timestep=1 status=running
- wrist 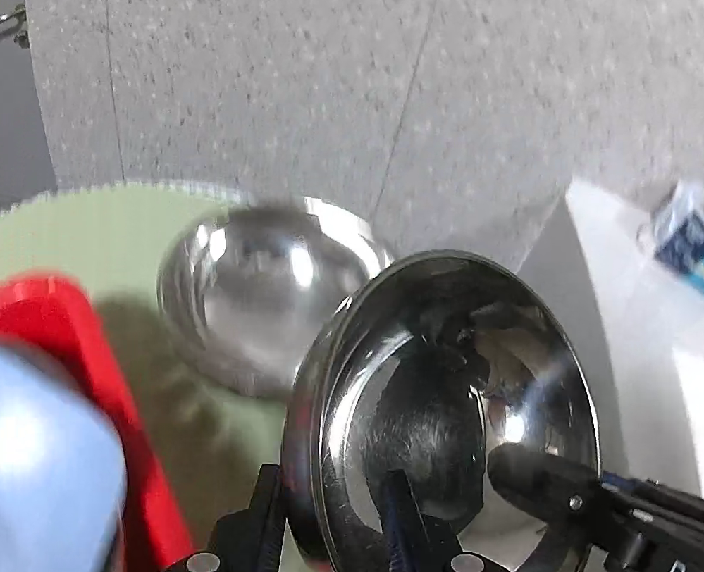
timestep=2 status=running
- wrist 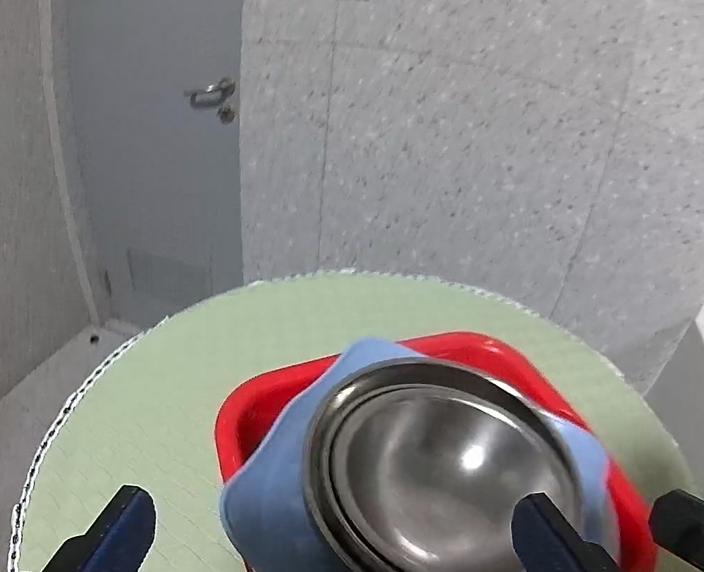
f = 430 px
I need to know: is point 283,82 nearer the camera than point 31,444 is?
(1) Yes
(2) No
1
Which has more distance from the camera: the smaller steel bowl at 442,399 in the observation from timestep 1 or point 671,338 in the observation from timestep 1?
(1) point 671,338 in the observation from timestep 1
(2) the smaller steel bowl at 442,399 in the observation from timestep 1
1
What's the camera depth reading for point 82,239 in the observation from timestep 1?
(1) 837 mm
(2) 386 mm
2
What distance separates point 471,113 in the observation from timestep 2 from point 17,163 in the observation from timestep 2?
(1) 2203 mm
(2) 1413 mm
2
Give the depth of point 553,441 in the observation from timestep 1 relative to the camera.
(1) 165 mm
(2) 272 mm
1
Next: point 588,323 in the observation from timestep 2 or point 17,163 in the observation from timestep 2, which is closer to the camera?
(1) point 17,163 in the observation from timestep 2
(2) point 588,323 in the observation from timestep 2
2
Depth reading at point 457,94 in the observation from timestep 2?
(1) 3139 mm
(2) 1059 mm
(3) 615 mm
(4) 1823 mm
3
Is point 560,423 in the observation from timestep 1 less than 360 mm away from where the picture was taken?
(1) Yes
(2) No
1
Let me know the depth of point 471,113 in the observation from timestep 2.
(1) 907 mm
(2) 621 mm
2
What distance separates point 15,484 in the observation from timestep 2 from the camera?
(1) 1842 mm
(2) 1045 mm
2
